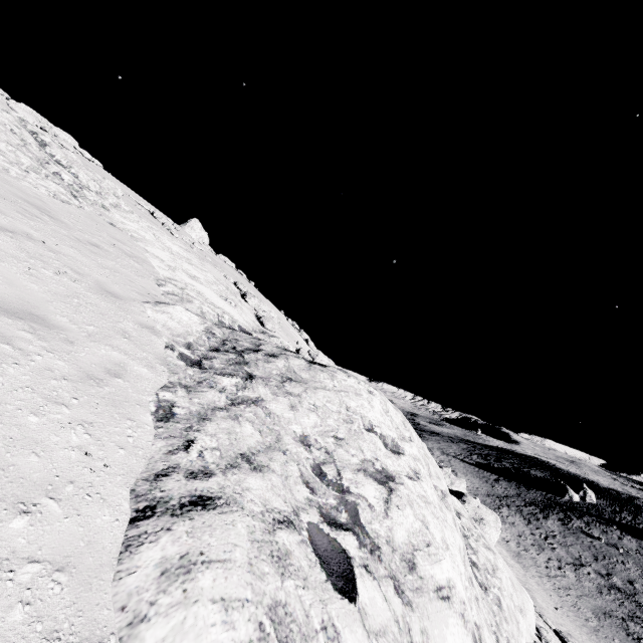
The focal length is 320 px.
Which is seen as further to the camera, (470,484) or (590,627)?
(470,484)

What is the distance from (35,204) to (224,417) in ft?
28.2

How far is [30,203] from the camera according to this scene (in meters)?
8.61

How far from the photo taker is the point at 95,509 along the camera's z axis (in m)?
2.99

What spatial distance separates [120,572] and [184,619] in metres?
0.68

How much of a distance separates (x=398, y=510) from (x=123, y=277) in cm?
838

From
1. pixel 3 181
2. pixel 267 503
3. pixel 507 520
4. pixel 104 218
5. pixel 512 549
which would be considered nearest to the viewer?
pixel 267 503

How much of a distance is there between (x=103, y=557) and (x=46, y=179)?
13183 millimetres

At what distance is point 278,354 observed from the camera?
27.6 ft

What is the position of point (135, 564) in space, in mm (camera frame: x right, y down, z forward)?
(-1609, 2095, 2775)

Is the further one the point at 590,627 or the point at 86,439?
the point at 590,627

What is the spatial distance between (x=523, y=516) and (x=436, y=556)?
172ft

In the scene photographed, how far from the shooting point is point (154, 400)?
15.9 feet

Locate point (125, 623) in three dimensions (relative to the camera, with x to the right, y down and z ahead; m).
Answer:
(-1.49, 2.29, 2.43)

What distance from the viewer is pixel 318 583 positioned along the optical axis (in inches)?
145

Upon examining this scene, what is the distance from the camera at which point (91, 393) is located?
413cm

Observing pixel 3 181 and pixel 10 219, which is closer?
pixel 10 219

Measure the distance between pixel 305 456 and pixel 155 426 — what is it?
2577mm

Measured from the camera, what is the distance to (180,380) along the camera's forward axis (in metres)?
5.77

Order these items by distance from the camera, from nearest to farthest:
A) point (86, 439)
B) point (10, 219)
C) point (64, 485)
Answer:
point (64, 485) → point (86, 439) → point (10, 219)

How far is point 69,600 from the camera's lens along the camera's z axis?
234cm

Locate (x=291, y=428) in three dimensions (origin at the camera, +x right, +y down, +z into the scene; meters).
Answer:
(-0.56, 2.02, 6.06)

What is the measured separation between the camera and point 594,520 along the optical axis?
4709 centimetres
